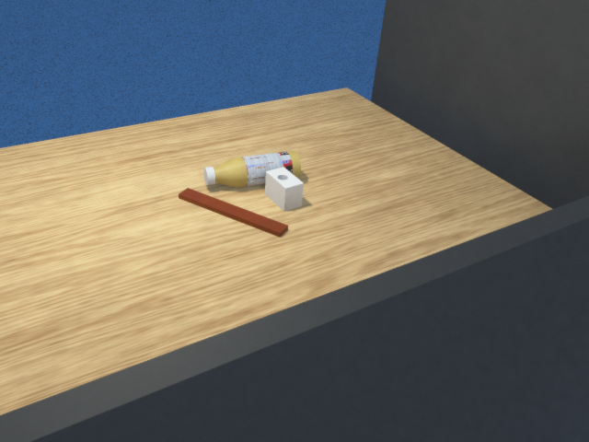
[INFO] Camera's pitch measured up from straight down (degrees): 56
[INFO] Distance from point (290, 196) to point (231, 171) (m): 0.112
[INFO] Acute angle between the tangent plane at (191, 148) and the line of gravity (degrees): 90
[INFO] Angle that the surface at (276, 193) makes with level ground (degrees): 90
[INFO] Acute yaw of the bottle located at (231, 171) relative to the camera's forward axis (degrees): 66
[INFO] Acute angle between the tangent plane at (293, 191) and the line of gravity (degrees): 1
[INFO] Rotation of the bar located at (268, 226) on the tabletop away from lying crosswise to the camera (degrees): 29
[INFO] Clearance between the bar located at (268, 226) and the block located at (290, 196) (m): 0.042
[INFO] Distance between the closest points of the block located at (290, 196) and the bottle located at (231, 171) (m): 0.008
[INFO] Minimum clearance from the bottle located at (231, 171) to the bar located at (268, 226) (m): 0.019
